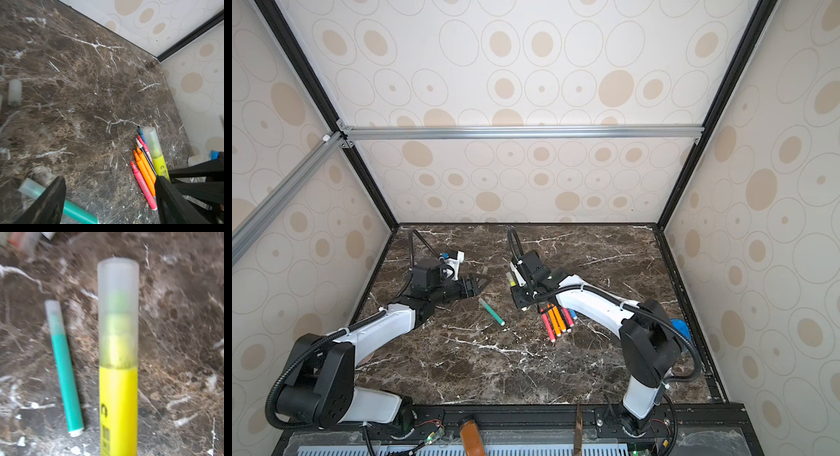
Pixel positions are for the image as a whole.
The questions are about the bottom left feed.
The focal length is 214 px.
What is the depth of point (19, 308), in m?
0.25
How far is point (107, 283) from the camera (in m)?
0.07
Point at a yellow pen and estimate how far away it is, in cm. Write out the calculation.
Pixel: (117, 405)
Endpoints: (99, 403), (137, 403)
Size in pixels = 137 - 99 = 38 px
Physical size ≈ 1.4 cm
Depth = focal length × physical size / size in pixels = 214 × 1.4 / 38 = 7.9 cm
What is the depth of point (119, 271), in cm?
7.2
